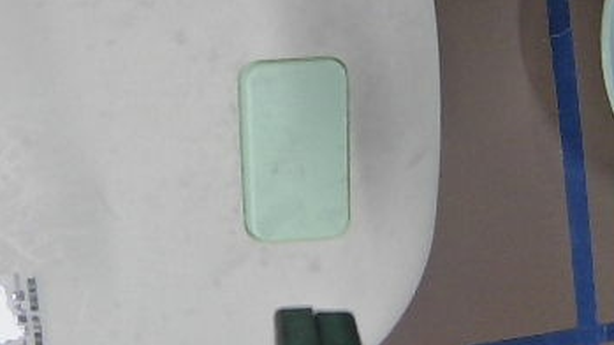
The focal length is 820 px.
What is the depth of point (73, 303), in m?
0.20
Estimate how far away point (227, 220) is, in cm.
19.7
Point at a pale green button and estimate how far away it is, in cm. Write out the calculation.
Pixel: (291, 99)
Opposite edges: (293, 60), (295, 240)
Span in pixels = √((295 − 293)² + (240 − 60)²) = 180 px
Real span ≈ 4.4 cm
Distance = focal length × real span / span in pixels = 820 × 4.4 / 180 = 20.0 cm
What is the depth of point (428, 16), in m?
0.20
